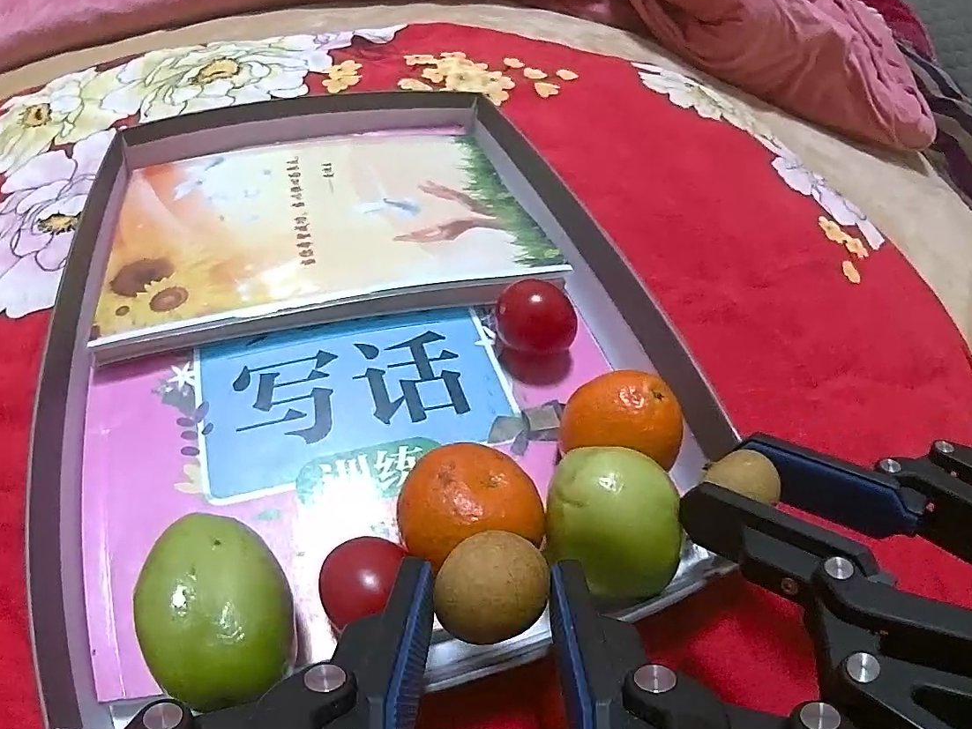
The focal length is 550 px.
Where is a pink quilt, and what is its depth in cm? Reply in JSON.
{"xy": [798, 48], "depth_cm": 45.7}
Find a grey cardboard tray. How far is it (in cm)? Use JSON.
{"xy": [617, 307], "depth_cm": 22.6}
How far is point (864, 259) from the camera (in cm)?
32.4
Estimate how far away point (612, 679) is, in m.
0.08
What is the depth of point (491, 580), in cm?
11.1
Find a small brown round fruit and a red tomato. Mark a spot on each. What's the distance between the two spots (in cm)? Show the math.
Small brown round fruit: at (489, 589), depth ≈ 11.1 cm
Red tomato: at (357, 573), depth ≈ 13.4 cm
Offset in the image plane ≈ 3.5 cm
Depth offset = 13.4 − 11.1 = 2.3 cm
Distance = √(offset in the image plane² + depth offset²) = √(3.5² + 2.3²) = 4.2 cm
